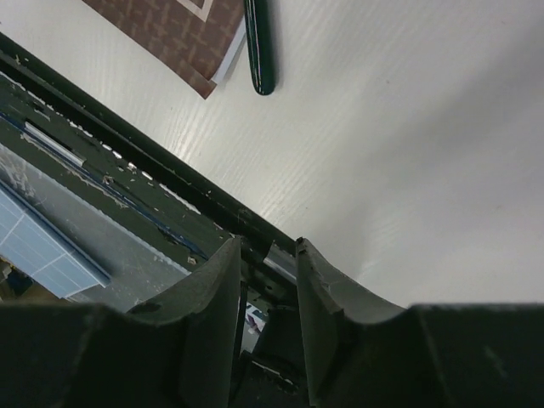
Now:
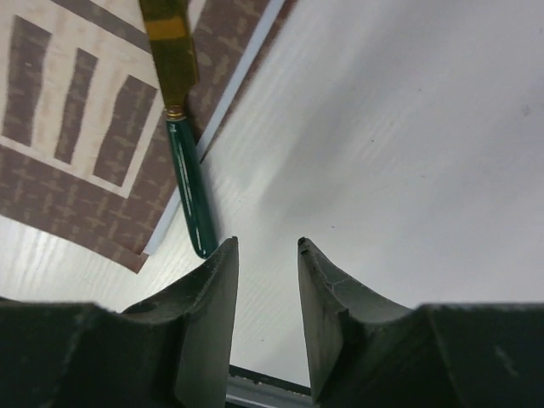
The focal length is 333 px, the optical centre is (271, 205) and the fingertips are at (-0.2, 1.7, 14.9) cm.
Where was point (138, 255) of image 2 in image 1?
[207, 81]
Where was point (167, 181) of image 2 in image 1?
[238, 6]
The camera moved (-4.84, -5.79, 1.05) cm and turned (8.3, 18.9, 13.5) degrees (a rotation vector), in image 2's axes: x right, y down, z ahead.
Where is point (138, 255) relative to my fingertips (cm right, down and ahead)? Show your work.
In image 1: (207, 81)
Lens distortion: small
Without the rotation = (207, 81) rotated by (-8.3, -18.9, -13.5) degrees = (61, 154)
Shift in y = 154 - 255 = -101 px
Pixels from centre = 154 - 205 = -51 px
Depth = (focal length · move down - pixels from centre · move ahead) / shift = (333 · (-5.79) - (-51) · 1.05) / (-101) = (-1928.07 - (-53.55)) / (-101) = -1874.52 / (-101) = 18.6 cm
Right of the camera = (x - centre x) · depth / focal length = (138 - 271) · 18.6 / 333 = -7.4 cm
Down from the camera = (y - centre y) · depth / focal length = (255 - 205) · 18.6 / 333 = 2.8 cm
Offset = (right, down, depth) - fingertips = (-7.4, 2.8, 18.6) - (-0.2, 1.7, 14.9) = (-7.2, 1.1, 3.7) cm
Between the fingers? no
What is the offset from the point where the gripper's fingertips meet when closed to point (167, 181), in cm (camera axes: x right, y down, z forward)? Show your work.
In image 1: (238, 6)
Lens distortion: small
Without the rotation = (238, 6) rotated by (-8.3, -18.9, -13.5) degrees = (83, 75)
Shift in y = 75 - 181 = -106 px
Pixels from centre = 75 - 205 = -130 px
Depth = (focal length · move down - pixels from centre · move ahead) / shift = (333 · (-5.79) - (-130) · 1.05) / (-106) = (-1928.07 - (-136.5)) / (-106) = -1791.57 / (-106) = 16.9 cm
Right of the camera = (x - centre x) · depth / focal length = (167 - 271) · 16.9 / 333 = -5.3 cm
Down from the camera = (y - centre y) · depth / focal length = (181 - 205) · 16.9 / 333 = -1.2 cm
Offset = (right, down, depth) - fingertips = (-5.3, -1.2, 16.9) - (-0.2, 1.7, 14.9) = (-5.1, -2.9, 2.0) cm
Between the fingers? no
